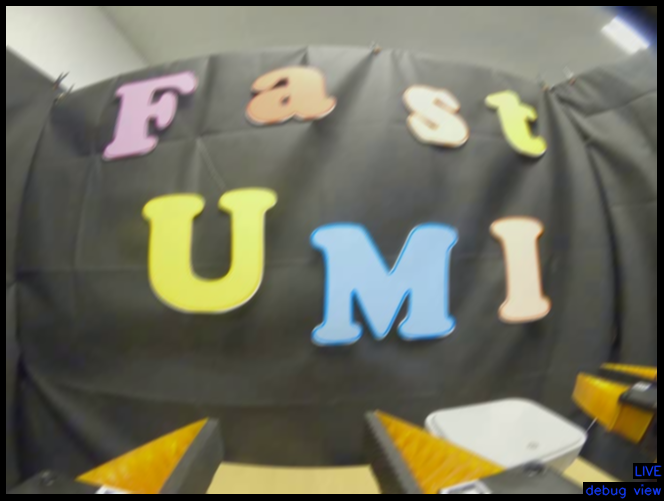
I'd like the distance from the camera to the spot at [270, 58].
915 mm

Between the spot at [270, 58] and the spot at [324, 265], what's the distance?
860 mm

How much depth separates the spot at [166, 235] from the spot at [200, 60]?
124 mm

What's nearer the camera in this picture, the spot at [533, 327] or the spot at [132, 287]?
the spot at [132, 287]

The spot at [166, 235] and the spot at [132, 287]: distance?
190 mm

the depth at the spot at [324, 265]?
808 mm

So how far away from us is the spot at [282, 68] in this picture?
913 mm

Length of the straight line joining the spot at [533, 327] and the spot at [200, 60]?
1561 mm

